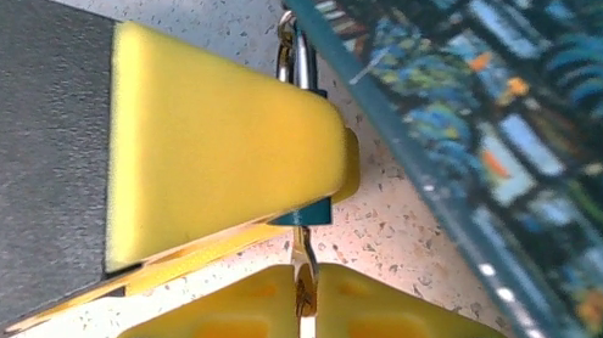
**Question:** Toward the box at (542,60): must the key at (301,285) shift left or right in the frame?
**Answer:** right

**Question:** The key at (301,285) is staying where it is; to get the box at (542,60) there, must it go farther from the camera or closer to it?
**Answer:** farther

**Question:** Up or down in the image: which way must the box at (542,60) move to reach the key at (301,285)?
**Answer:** down

